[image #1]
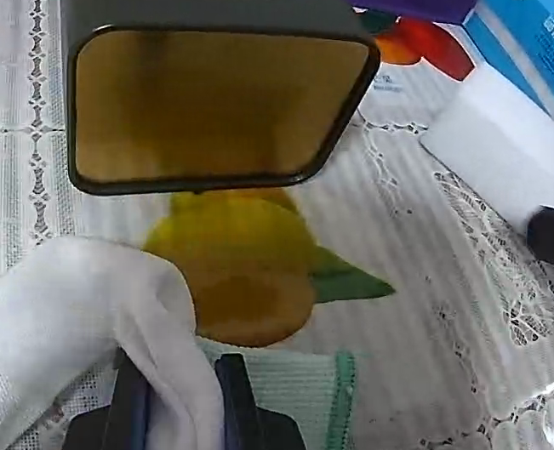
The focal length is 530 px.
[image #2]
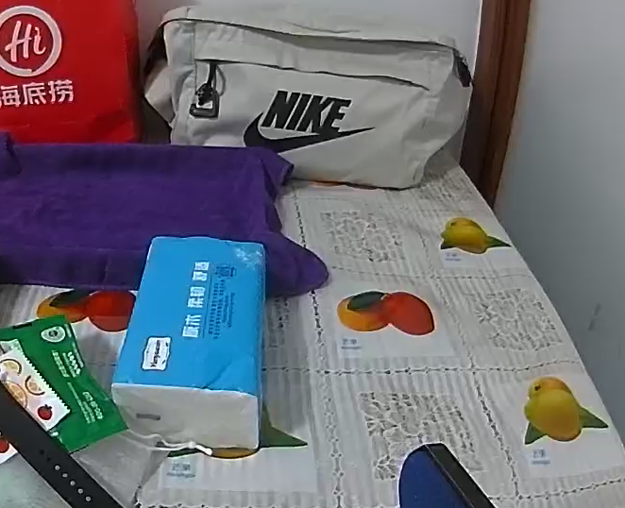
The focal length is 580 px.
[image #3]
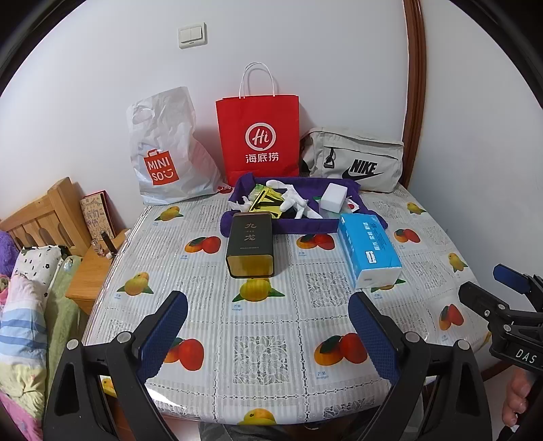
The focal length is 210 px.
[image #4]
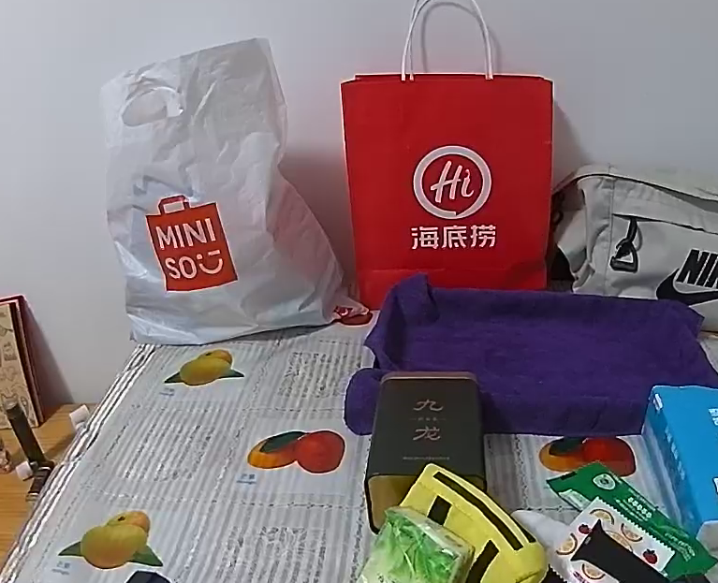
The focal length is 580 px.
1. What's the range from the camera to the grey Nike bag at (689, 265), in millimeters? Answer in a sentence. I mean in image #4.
The depth is 592 millimeters.
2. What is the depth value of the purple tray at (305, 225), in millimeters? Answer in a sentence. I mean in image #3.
Its depth is about 450 millimeters.
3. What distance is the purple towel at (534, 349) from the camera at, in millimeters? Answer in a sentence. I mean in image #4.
The camera is 589 millimeters from the purple towel at (534, 349).
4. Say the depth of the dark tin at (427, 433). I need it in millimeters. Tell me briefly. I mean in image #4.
Around 386 millimeters.
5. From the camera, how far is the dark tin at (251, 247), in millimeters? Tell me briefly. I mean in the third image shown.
Roughly 348 millimeters.
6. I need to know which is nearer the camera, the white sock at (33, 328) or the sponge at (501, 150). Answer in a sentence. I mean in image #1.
The white sock is closer.
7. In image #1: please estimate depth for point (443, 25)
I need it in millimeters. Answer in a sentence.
I'd estimate 286 millimeters.
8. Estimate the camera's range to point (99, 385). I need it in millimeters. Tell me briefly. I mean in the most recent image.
Depth: 895 millimeters.
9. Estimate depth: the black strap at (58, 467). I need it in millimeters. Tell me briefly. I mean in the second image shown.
287 millimeters.
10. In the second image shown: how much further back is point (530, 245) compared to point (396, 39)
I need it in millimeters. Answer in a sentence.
That's about 173 millimeters.
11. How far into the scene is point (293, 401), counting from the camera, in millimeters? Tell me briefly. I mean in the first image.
Close to 125 millimeters.
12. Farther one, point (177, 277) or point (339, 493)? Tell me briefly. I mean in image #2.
Farther: point (177, 277)
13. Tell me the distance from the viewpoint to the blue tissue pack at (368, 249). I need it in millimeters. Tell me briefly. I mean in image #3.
Estimated at 342 millimeters.
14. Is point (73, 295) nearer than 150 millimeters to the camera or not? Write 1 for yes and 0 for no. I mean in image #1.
1
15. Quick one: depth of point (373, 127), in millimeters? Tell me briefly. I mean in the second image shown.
About 635 millimeters from the camera.
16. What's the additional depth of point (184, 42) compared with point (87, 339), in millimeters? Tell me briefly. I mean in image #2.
189 millimeters.
